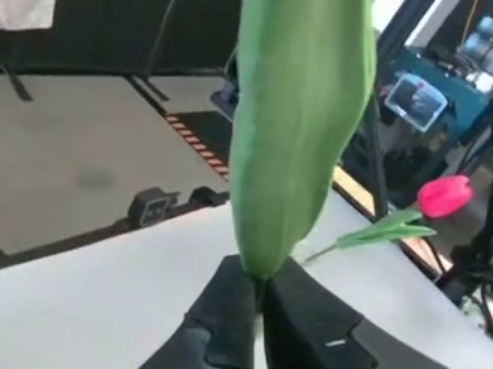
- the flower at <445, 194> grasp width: 4.7 centimetres
